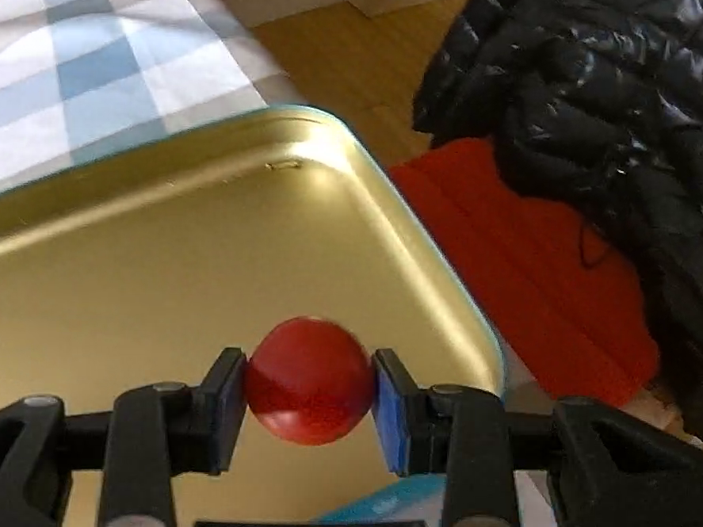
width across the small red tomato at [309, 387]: 2.8 cm
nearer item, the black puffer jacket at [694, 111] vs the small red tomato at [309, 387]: the small red tomato
